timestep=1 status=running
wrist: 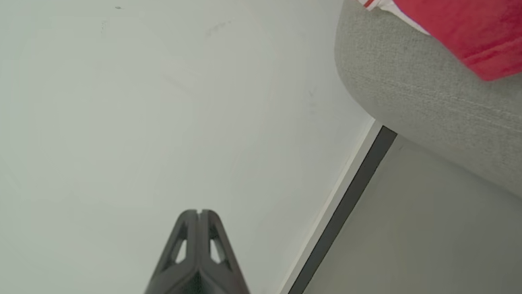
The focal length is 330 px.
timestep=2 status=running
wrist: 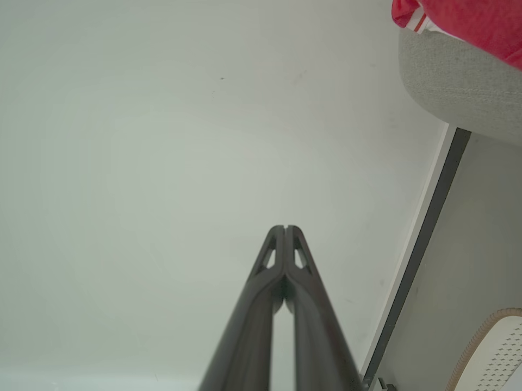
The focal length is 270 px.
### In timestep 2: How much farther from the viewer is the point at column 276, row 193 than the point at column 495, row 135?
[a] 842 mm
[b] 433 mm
[b] 433 mm

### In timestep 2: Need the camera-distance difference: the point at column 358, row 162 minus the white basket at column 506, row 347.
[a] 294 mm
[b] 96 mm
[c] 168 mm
[a] 294 mm

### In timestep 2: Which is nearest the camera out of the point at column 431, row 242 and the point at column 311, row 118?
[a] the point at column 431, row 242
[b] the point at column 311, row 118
[b] the point at column 311, row 118

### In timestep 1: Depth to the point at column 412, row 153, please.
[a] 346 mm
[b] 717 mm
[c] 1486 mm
[b] 717 mm

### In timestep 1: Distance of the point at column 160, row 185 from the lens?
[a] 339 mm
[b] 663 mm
[b] 663 mm

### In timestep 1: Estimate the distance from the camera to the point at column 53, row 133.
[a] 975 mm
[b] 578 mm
[b] 578 mm

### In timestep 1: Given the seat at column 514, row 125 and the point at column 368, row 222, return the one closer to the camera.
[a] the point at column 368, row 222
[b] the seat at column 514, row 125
[b] the seat at column 514, row 125

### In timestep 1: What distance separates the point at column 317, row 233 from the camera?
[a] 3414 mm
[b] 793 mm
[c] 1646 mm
[b] 793 mm

